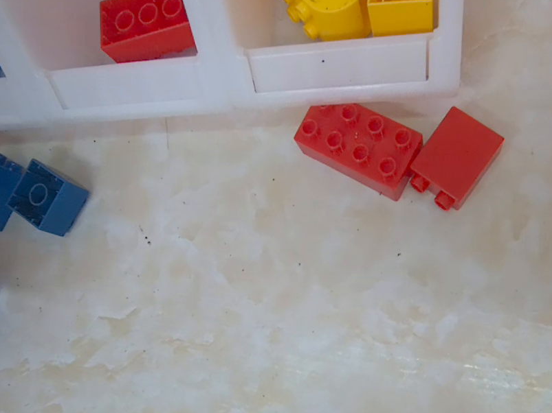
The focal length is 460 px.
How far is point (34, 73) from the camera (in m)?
0.26
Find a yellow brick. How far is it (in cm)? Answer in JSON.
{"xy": [400, 3], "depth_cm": 22.6}
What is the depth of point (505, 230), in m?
0.24
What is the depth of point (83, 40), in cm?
29.1
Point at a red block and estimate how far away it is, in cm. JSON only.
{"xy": [345, 137], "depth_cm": 25.1}
